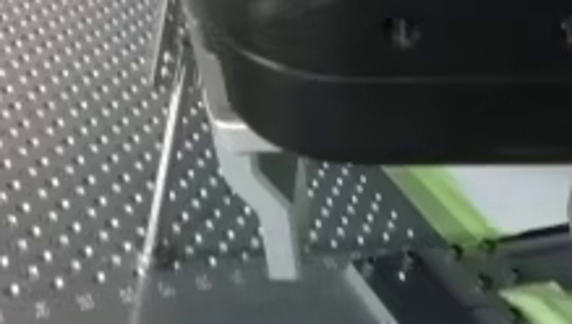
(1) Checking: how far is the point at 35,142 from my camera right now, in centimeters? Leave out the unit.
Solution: 49.3
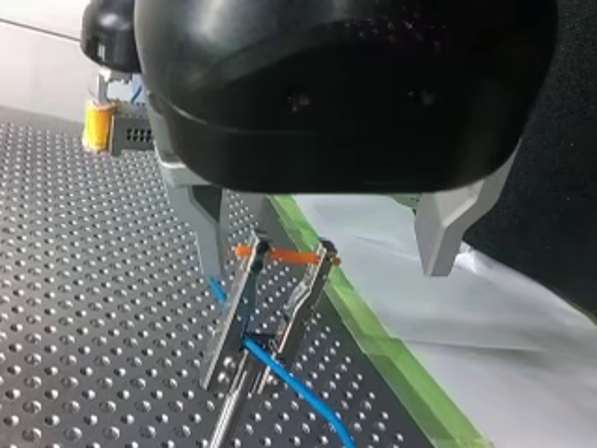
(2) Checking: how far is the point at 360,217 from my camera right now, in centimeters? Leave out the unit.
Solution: 80.5
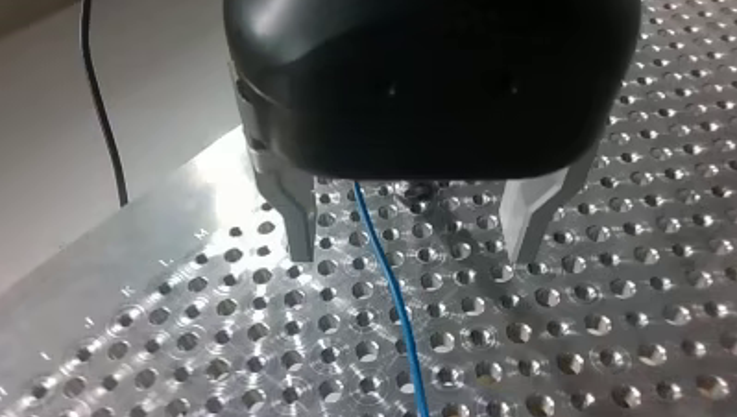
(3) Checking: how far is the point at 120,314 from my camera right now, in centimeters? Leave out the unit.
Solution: 23.6
